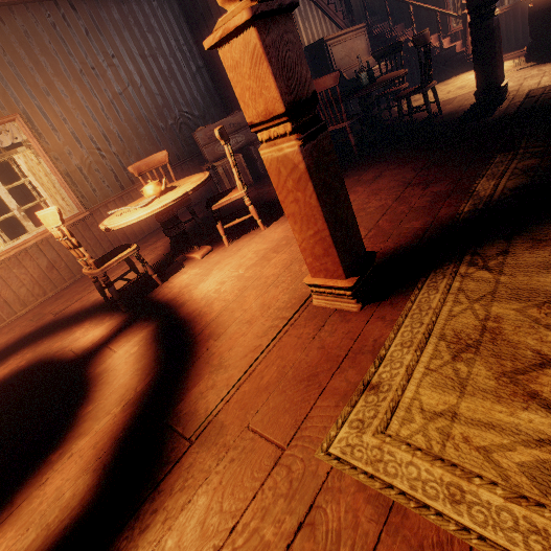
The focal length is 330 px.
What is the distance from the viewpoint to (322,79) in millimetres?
4703

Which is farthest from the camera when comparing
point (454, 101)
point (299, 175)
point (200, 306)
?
point (454, 101)

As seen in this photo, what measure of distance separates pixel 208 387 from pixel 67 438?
1003 millimetres

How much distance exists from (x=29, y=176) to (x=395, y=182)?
515 cm

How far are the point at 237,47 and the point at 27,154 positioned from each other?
4.89m

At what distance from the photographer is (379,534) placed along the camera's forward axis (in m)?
1.13

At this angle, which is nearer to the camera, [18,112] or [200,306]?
[200,306]

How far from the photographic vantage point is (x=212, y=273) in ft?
11.4

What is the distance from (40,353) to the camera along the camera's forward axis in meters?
3.48

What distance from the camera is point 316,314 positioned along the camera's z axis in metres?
2.23

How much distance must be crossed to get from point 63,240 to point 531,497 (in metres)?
3.72

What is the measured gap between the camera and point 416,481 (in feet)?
3.90

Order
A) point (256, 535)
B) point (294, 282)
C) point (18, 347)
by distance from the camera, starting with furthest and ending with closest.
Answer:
point (18, 347) > point (294, 282) > point (256, 535)

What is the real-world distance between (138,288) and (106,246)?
227cm

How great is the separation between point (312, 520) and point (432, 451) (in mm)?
500

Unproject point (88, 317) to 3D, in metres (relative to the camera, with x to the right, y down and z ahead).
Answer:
(-2.13, 0.47, 3.82)

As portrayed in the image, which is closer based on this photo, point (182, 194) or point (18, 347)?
point (182, 194)

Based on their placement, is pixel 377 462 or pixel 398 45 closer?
pixel 377 462

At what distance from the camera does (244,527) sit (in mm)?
1310

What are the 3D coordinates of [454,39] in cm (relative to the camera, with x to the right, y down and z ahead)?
(459, -607, 835)

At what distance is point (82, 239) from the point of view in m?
5.47

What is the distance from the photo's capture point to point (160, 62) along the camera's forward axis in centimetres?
622

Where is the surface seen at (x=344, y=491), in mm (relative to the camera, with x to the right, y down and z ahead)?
(255, 799, 1273)
